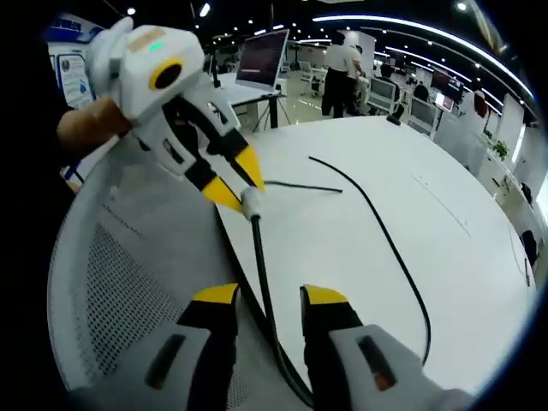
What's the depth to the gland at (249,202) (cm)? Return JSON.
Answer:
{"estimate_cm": 15.6}
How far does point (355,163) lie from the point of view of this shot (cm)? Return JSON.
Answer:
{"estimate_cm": 48.3}
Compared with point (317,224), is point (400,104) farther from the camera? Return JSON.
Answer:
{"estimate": true}
